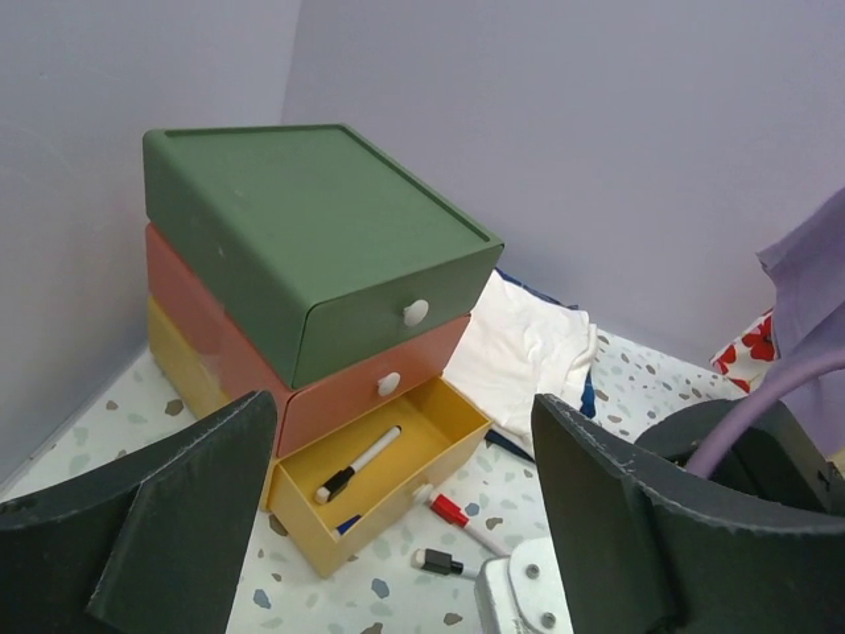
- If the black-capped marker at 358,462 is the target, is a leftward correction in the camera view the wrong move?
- No.
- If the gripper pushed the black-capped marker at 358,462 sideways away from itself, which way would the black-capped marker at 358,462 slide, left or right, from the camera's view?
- Left.
